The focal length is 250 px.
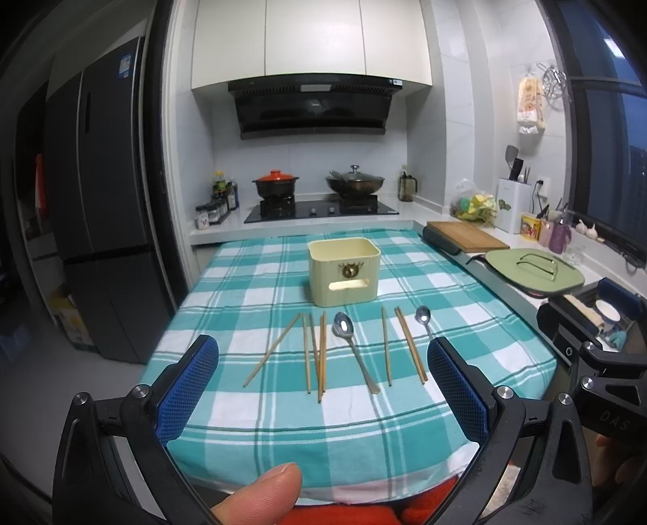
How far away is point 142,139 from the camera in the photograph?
741 millimetres

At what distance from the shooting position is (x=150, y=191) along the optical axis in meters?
0.839

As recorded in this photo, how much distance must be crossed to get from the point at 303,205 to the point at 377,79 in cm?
82.6

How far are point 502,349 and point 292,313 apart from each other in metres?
0.483

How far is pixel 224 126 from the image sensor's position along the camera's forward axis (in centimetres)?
132.0

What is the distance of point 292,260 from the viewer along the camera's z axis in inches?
33.61

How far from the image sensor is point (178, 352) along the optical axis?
0.442 metres

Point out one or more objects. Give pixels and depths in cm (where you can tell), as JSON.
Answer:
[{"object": "small spoon", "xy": [423, 317], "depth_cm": 52.8}, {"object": "large spoon", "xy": [352, 343], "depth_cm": 46.7}, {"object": "wok", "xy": [355, 183], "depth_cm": 118.1}, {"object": "teal checked tablecloth", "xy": [464, 315], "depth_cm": 52.3}, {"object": "cream utensil box", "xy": [344, 270], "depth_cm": 55.8}, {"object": "dark fridge", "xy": [101, 201]}]

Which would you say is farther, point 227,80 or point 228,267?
point 227,80

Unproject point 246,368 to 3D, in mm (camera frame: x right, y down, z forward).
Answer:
(-136, 186, 418)

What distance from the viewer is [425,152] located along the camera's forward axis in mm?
1269

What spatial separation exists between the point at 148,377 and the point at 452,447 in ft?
1.764

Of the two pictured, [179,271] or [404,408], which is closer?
[404,408]

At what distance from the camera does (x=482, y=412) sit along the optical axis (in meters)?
0.057

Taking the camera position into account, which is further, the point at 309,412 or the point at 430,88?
the point at 430,88

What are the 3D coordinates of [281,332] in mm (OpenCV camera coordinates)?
(-84, 138, 517)

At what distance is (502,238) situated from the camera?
0.869 m

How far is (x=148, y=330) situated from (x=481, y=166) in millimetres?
2011
